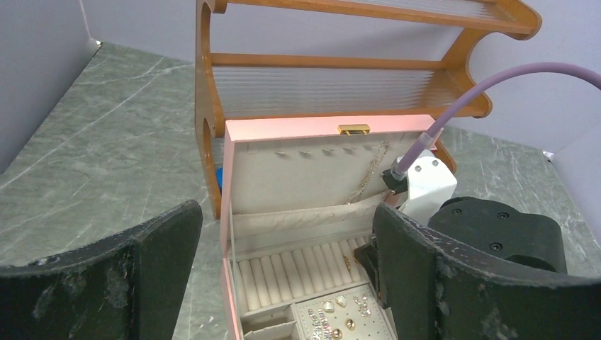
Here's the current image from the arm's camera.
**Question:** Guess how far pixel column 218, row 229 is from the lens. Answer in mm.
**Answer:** 453

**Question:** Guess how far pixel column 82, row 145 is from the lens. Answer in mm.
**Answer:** 471

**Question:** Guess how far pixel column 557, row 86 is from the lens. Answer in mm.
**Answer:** 681

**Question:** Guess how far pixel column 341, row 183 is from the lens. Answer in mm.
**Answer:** 366

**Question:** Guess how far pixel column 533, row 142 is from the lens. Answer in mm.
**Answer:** 820

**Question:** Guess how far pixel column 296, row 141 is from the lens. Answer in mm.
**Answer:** 292

